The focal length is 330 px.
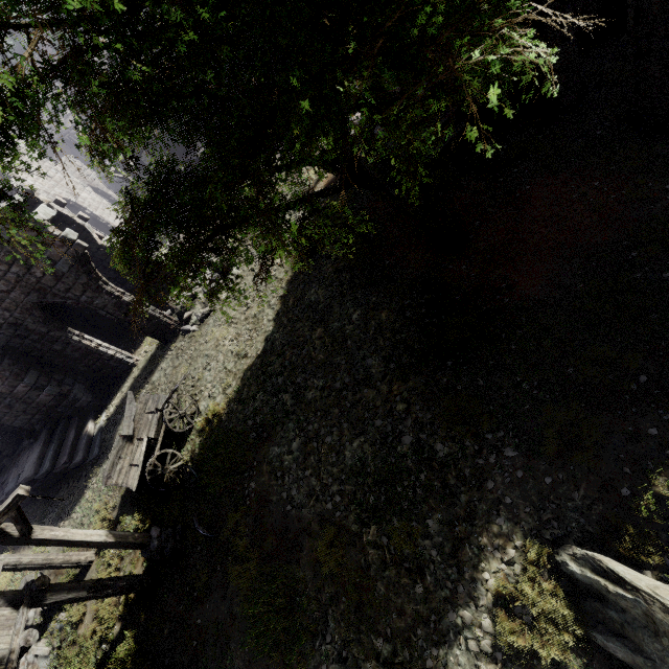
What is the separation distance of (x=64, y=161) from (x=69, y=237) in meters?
23.3

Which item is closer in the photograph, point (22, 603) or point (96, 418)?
point (22, 603)

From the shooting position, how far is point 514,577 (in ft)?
17.2

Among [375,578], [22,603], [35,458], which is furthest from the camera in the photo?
[35,458]

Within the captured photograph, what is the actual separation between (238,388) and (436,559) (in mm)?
7440

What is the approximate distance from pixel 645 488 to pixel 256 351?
989cm

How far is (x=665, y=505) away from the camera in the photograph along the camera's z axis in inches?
186

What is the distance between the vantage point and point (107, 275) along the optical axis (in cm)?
1555

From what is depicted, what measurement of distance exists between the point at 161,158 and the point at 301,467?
314 inches

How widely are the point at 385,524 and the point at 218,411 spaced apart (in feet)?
21.4

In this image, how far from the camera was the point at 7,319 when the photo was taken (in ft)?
40.8

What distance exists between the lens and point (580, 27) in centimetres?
991

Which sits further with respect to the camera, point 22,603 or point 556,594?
point 22,603

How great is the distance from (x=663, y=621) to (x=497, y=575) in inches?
81.7

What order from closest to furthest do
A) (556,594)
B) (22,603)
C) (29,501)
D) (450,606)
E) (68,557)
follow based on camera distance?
(556,594) → (450,606) → (22,603) → (68,557) → (29,501)

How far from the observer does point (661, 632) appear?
148 inches

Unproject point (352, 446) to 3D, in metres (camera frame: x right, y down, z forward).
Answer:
(0.43, 2.64, 7.86)

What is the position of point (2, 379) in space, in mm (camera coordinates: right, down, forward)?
(-12705, 1741, 12805)

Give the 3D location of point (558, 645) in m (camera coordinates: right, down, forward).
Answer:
(3.06, 4.25, 4.57)

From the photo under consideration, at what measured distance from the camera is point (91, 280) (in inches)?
482

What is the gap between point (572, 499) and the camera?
17.4ft

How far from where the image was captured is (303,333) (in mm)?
10617

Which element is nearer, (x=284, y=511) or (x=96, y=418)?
(x=284, y=511)
